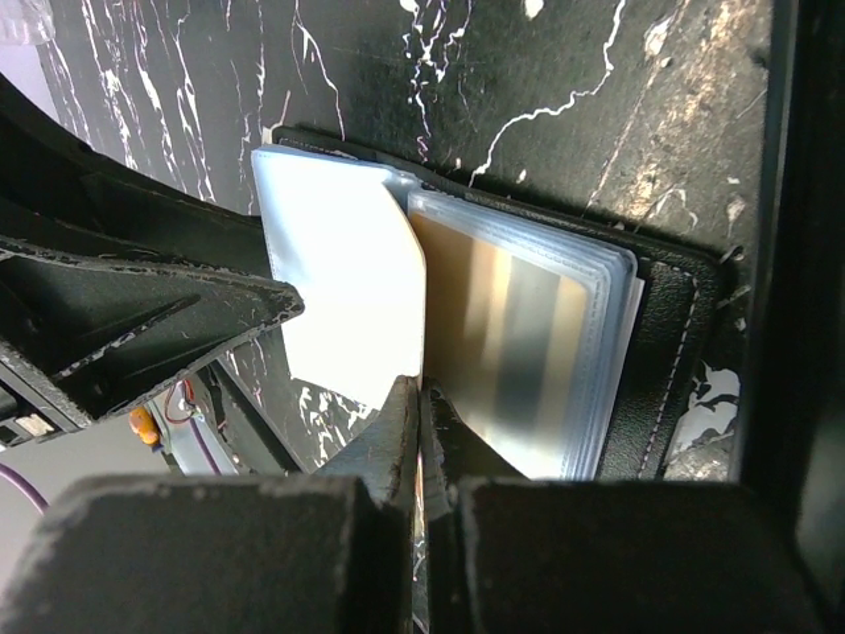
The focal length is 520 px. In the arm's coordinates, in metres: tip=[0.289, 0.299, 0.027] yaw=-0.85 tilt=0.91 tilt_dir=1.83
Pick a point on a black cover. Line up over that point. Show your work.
Black cover: at (681, 276)
Going straight down, the gripper lands at: (466, 365)
Offset right in the picture ≈ 0.057 m
Offset up in the picture ≈ 0.050 m
Picture right, in the arm's axes = (cos(yaw), sin(yaw)) = (cos(-0.85), sin(-0.85)) = (0.660, -0.751)
Picture up, in the arm's axes = (-sin(yaw), cos(yaw)) = (0.751, 0.660)
Move = offset right * picture right + offset up * picture up = 0.057 * (0.660, -0.751) + 0.050 * (0.751, 0.660) = (0.075, -0.010) m
Target = tip + move = (0.289, 0.299) + (0.075, -0.010) = (0.364, 0.289) m
Distance to move = sqrt(0.075^2 + (-0.010)^2) = 0.076 m
Lined up before the move (within 0.02 m)? 0.076 >= 0.02, so no
